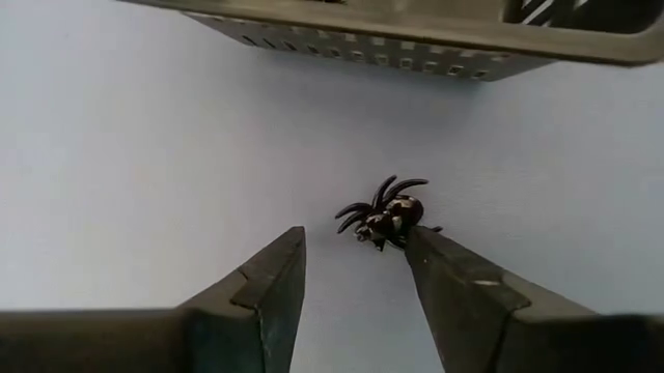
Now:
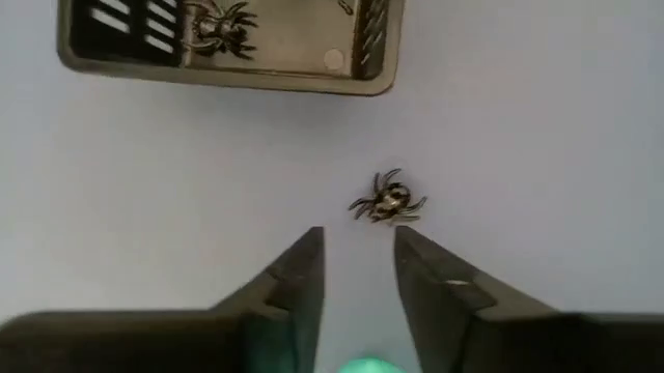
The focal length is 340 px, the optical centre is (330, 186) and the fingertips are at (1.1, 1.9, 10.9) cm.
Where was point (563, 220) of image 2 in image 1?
out of view
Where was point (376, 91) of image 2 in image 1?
[641, 58]
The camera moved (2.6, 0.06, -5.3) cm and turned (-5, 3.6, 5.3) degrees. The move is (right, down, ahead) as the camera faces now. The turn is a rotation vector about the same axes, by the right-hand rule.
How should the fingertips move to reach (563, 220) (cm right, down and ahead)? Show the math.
Same point in image 1: out of view, so can't triangulate
Estimated depth: about 15.2 cm
Right of the camera: about 10.6 cm
Down from the camera: about 1.5 cm
From the fingertips = (right, down, depth) - fingertips = (10.6, 1.5, 15.2) - (1.1, 1.9, 10.9) = (9.5, -0.4, 4.3) cm
Between the fingers? no
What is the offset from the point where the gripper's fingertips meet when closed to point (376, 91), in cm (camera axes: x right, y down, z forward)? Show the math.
Same point in image 1: (641, 58)
Lens distortion: small
Corrected for the turn = (641, 58) rotated by (5, -3.6, -5.3) degrees = (601, 3)
Parallax in x = 601 - 376 = 225 px
Pixels from centre = 601 - 330 = 271 px
Depth = (focal length * move right - pixels from centre * move ahead) / parallax = (340 * 2.6 - 271 * (-5.3)) / 225 = (884 - (-1436.3)) / 225 = 2320.3 / 225 = 10.3 cm
Right of the camera = (x - centre x) * depth / focal length = (376 - 330) * 10.3 / 340 = 1.4 cm
Down from the camera = (y - centre y) * depth / focal length = (91 - 186) * 10.3 / 340 = -2.9 cm
From the fingertips = (right, down, depth) - fingertips = (1.4, -2.9, 10.3) - (1.1, 1.9, 10.9) = (0.3, -4.8, -0.6) cm
Between the fingers? no
